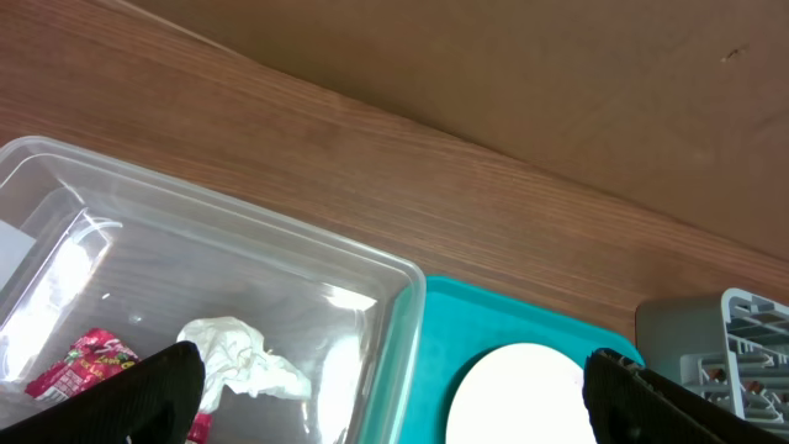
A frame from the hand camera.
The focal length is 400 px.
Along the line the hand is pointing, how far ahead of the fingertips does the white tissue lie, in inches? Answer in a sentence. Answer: The fingertips would come level with the white tissue after a forward move of 6.3 in.
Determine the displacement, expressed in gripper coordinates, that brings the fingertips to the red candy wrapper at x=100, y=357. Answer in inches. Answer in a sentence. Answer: In the gripper frame, the offset from the fingertips to the red candy wrapper at x=100, y=357 is 8.9 in to the left, 6.1 in down and 6.2 in forward.
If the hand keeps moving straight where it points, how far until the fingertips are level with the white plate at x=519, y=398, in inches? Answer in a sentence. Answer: Projected onto the approach axis, the distance from the fingertips to the white plate comes to 8.6 in.
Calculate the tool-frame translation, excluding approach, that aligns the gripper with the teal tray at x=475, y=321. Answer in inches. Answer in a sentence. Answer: The in-plane displacement from the gripper axis to the teal tray at x=475, y=321 amounts to 3.4 in to the right and 8.3 in down.
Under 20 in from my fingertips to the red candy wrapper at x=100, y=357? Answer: yes
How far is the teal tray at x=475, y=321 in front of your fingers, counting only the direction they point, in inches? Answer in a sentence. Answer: The axial distance from the jaws to the teal tray is 10.6 in.
